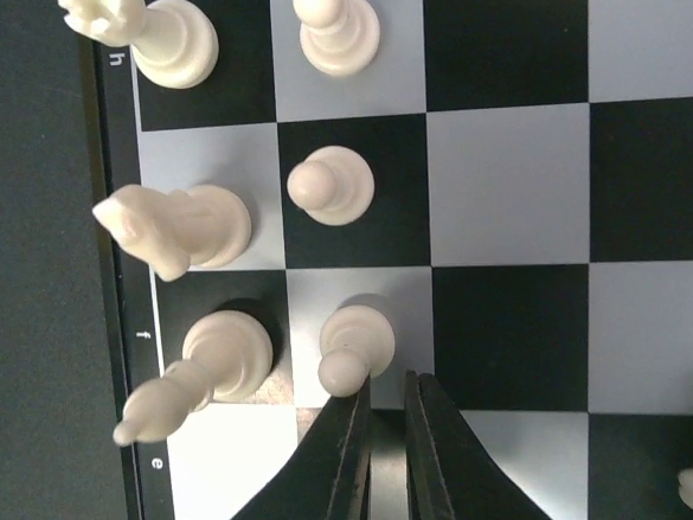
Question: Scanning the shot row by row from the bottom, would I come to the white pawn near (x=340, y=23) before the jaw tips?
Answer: No.

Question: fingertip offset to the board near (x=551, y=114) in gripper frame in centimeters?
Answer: 3.2 centimetres to the right / 5.4 centimetres up / 2.1 centimetres forward.

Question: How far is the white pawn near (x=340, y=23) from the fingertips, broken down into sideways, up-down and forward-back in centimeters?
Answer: 0.9 centimetres to the left / 7.0 centimetres up / 1.4 centimetres forward.

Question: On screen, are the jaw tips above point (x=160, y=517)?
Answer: Yes.

